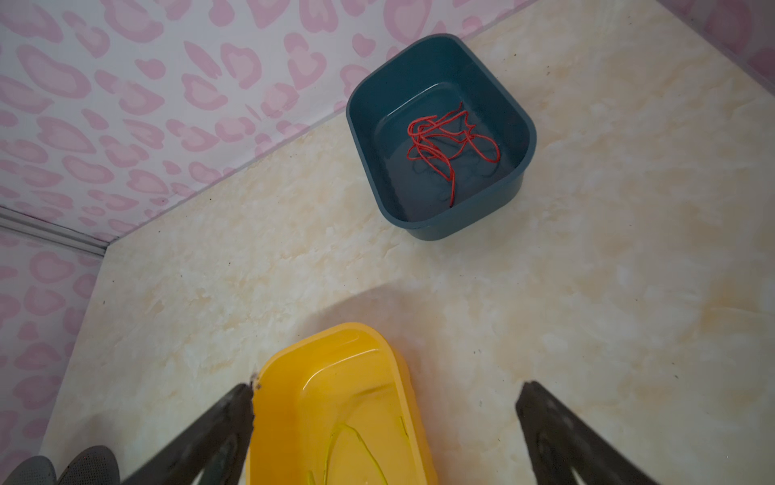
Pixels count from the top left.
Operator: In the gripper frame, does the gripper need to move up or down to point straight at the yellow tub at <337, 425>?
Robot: In the gripper's own frame, the vertical direction toward the yellow tub at <337, 425> is down.
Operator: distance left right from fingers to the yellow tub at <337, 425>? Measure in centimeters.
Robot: Roughly 4.9 cm to the left for the yellow tub at <337, 425>.
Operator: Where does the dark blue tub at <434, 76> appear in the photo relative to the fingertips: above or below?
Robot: The dark blue tub at <434, 76> appears above the fingertips in the photo.
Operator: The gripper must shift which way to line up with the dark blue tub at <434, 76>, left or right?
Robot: For the dark blue tub at <434, 76>, it's right.
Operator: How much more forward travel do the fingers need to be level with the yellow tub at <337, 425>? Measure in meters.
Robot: Estimated 0.116 m.
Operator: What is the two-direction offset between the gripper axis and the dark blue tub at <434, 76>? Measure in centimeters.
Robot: The alignment correction needed for the dark blue tub at <434, 76> in the tool frame is 7.5 cm to the right and 11.3 cm up.
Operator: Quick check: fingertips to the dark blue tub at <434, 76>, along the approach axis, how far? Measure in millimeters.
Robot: Something like 384 mm.
